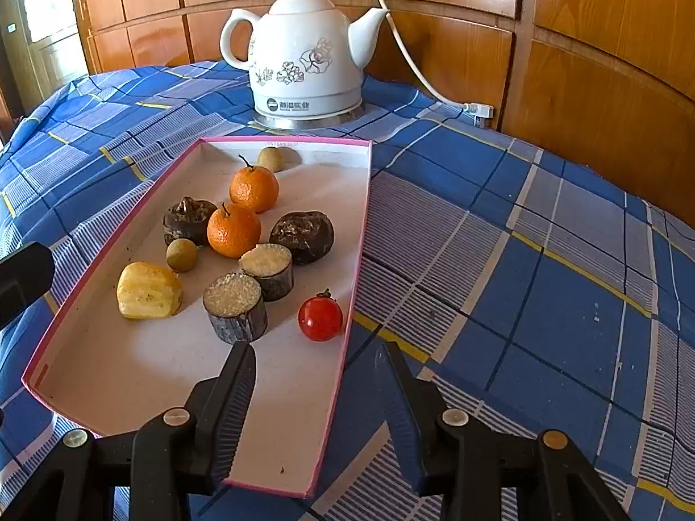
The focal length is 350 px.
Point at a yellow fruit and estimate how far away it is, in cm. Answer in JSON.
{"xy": [150, 292], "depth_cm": 21.1}
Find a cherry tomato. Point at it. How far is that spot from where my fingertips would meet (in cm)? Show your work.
Where the fingertips would meet: pixel (317, 353), depth: about 12.9 cm
Cherry tomato: pixel (320, 317), depth: about 19.5 cm
Forward = object depth - fingertip depth = 19.5 - 12.9 = 6.6 cm
Right of the fingertips: about 0.2 cm
Down from the fingertips: about -0.2 cm
Straight-line distance = sqrt(forward^2 + right^2 + down^2) = sqrt(6.6^2 + 0.2^2 + (-0.2)^2) = 6.6 cm
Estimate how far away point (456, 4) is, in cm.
36.1
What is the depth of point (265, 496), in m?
0.144
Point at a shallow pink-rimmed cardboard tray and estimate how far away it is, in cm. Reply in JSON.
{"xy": [109, 371], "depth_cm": 19.0}
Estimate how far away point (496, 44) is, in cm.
36.6
